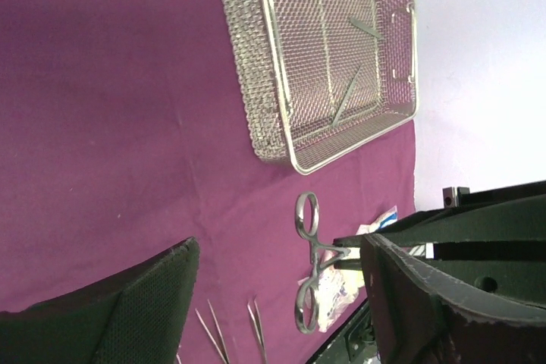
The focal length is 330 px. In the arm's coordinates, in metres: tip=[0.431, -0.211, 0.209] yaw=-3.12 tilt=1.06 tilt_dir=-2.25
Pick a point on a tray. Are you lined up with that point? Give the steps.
Tray: pixel (324, 51)
Spot straight below the gripper: (117, 195)
Gap right in the image ≈ 0.282 m
Gap up in the image ≈ 0.179 m
Image right, in the arm's axes = (cos(yaw), sin(yaw)) = (cos(-3.12), sin(-3.12)) = (-1.000, -0.022)
Image up, in the arm's axes = (-sin(yaw), cos(yaw)) = (0.022, -1.000)
Move = gap right × image right + gap up × image up = 0.282 × (-1.000, -0.022) + 0.179 × (0.022, -1.000) = (-0.278, -0.185) m
Target = tip + move = (0.431, -0.211) + (-0.278, -0.185) = (0.153, -0.396) m
Length of the move = √((-0.278)² + (-0.185)²) = 0.334 m
Lined up (within 0.02 m)? 0.334 ≥ 0.02, so no
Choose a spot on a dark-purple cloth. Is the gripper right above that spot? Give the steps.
Dark-purple cloth: pixel (119, 170)
Spot straight below the gripper: (117, 195)
Gap right in the image ≈ 0.002 m
Gap up in the image ≈ 0.022 m
Image right, in the arm's axes = (cos(yaw), sin(yaw)) = (cos(-3.12), sin(-3.12)) = (-1.000, -0.022)
Image up, in the arm's axes = (-sin(yaw), cos(yaw)) = (0.022, -1.000)
Move = gap right × image right + gap up × image up = 0.002 × (-1.000, -0.022) + 0.022 × (0.022, -1.000) = (-0.002, -0.022) m
Target = tip + move = (0.431, -0.211) + (-0.002, -0.022) = (0.429, -0.233) m
Length of the move = √((-0.002)² + (-0.022)²) = 0.022 m
Lined up (within 0.02 m)? 0.022 ≥ 0.02, so no
